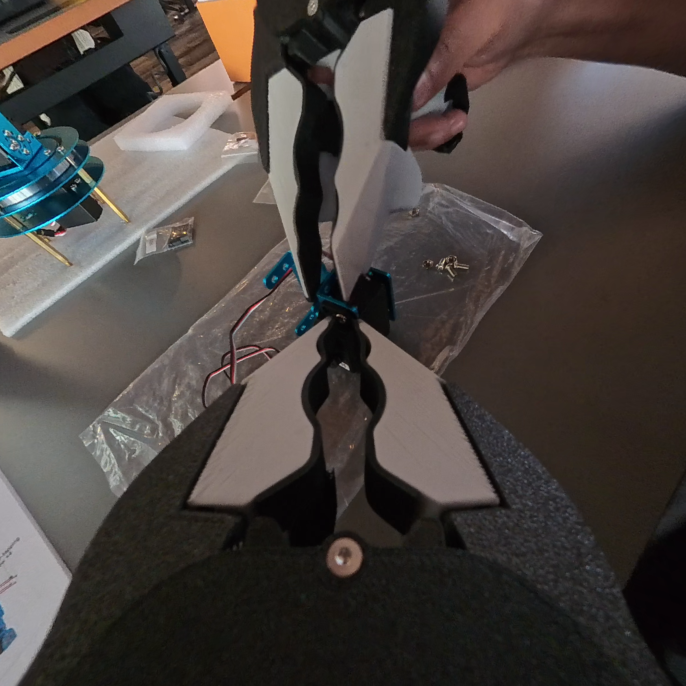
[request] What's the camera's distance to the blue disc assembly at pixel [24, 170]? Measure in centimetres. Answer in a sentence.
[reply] From the viewpoint of this photo, the blue disc assembly at pixel [24, 170] is 28.0 cm away.
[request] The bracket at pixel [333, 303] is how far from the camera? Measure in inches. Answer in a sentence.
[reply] From the lens, the bracket at pixel [333, 303] is about 6.0 in away.
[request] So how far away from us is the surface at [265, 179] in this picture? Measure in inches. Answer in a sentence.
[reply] The distance from the camera to the surface at [265, 179] is 13.1 in.
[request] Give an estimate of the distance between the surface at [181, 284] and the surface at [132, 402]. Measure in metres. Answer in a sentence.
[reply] Measured point to point, the surface at [181, 284] and the surface at [132, 402] are 0.107 m apart.
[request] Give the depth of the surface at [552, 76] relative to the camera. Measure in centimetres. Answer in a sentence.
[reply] In camera coordinates, the surface at [552, 76] has a depth of 31.2 cm.
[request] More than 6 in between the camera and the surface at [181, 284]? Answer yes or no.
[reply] yes
